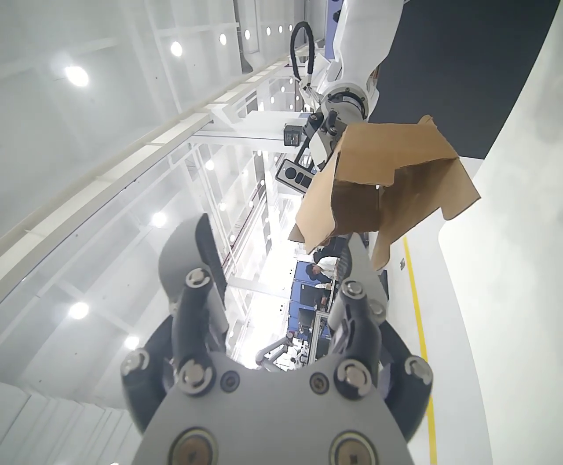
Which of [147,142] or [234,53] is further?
[234,53]

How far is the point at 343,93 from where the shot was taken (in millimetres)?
287

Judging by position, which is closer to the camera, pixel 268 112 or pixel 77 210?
pixel 77 210

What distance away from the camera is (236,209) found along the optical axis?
9460 millimetres

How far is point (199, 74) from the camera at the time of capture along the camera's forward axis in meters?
7.060

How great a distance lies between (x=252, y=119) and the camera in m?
7.691

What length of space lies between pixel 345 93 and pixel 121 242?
7.032 m

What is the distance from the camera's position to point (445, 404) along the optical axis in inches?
51.12

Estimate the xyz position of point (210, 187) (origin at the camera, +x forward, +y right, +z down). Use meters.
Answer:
(8.325, -2.552, -1.908)

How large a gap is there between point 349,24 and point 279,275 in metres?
8.510

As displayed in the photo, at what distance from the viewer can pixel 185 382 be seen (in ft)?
0.186

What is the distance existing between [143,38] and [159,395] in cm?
798.1

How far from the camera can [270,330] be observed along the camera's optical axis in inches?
308.52

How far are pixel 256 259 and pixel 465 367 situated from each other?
866.1cm

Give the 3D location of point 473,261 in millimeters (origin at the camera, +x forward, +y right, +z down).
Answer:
(469, 467, 62)

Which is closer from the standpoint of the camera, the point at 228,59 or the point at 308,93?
the point at 308,93

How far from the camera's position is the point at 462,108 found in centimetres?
82.3

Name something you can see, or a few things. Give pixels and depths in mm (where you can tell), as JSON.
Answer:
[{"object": "carton", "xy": [396, 150], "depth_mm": 147}, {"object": "table", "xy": [506, 264]}]
